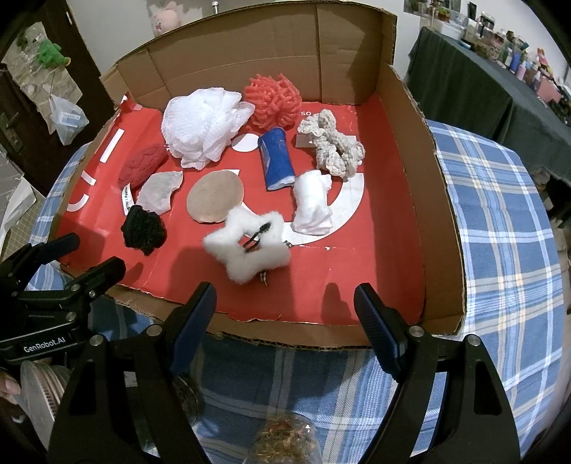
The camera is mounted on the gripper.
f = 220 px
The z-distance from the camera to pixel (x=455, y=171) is 18 cm.
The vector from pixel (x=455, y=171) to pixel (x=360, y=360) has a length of 21 cm.
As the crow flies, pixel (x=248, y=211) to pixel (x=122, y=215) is 16 cm.
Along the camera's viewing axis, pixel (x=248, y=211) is 17 cm out.
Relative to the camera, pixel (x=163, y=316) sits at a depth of 11 cm.
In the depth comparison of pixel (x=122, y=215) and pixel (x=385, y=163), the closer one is pixel (x=385, y=163).
